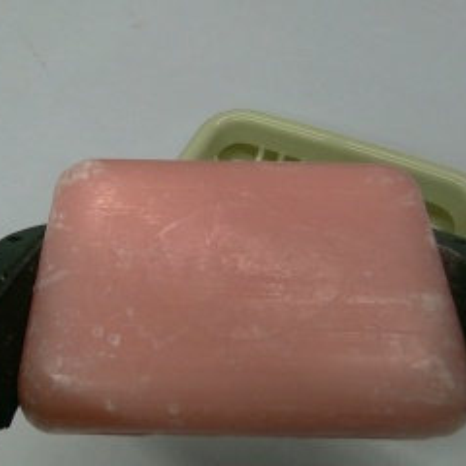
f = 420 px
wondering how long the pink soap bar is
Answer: 7.1cm
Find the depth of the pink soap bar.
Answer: 6.8cm
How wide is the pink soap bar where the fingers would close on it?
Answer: 4.9cm
